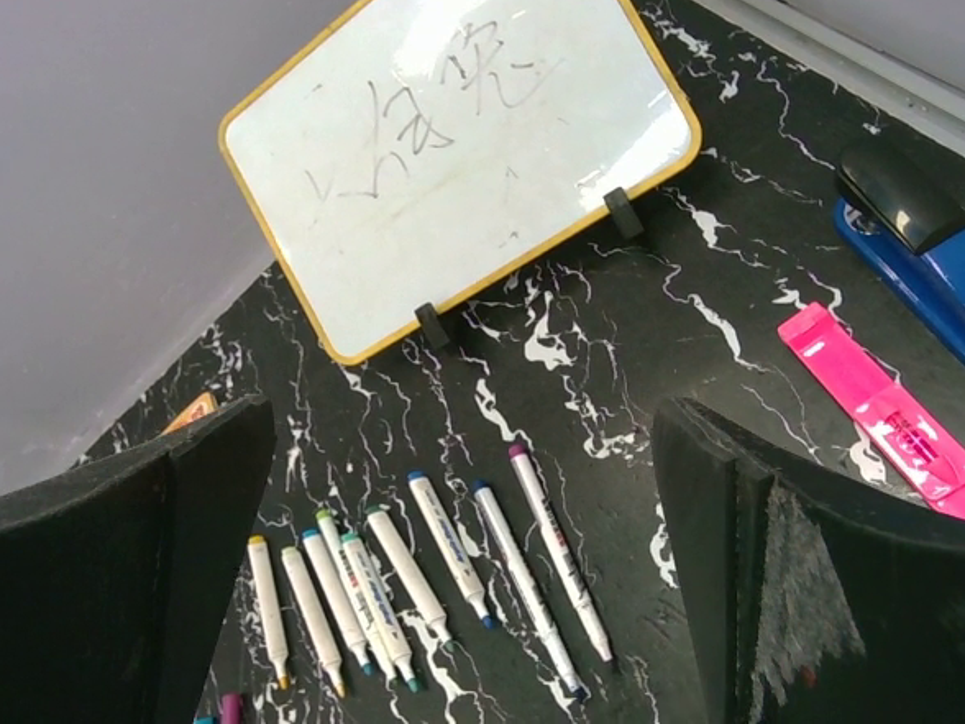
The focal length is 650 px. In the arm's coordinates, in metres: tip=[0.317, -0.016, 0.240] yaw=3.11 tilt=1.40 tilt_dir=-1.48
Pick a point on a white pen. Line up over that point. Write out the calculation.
White pen: at (552, 534)
Going straight down, the gripper lands at: (729, 544)
Offset right in the image: about -0.092 m
Offset up in the image: about 0.014 m
Image right, in the arm's axes = (cos(yaw), sin(yaw)) = (cos(3.11), sin(3.11)) = (-1.000, 0.032)
Image up, in the arm's axes = (-sin(yaw), cos(yaw)) = (-0.032, -1.000)
Move = offset right * image right + offset up * image up = -0.092 * (-1.000, 0.032) + 0.014 * (-0.032, -1.000) = (0.092, -0.017) m
Target = tip + move = (0.317, -0.016) + (0.092, -0.017) = (0.409, -0.033) m
Distance to move = sqrt(0.092^2 + (-0.017)^2) = 0.094 m
Lined up to begin with (within 0.02 m)? 0.094 >= 0.02, so no
